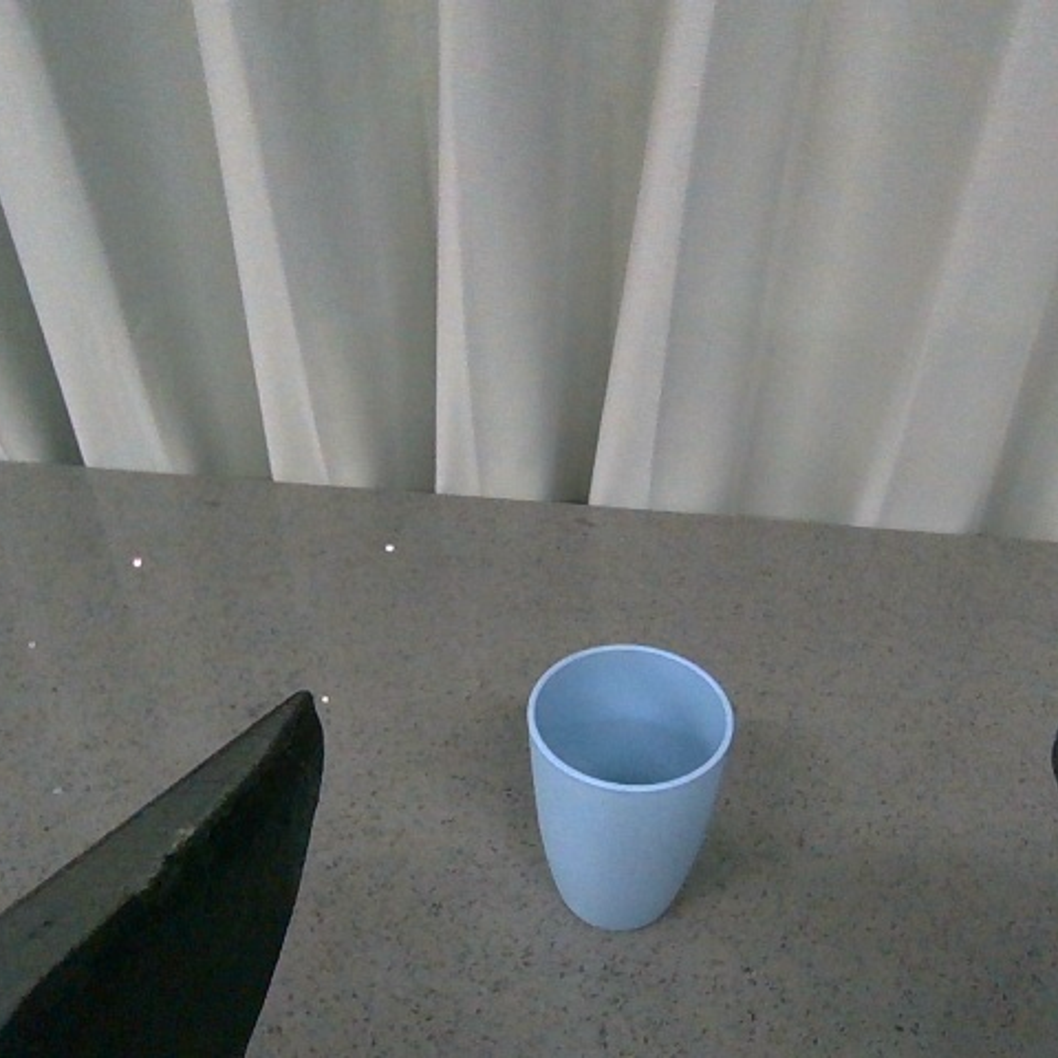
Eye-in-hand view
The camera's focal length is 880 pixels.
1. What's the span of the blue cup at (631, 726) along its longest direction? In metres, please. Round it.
0.12 metres, roughly.
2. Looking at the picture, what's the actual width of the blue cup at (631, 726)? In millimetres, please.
Roughly 67 millimetres.
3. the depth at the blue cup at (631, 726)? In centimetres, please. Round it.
I'd estimate 38 centimetres.
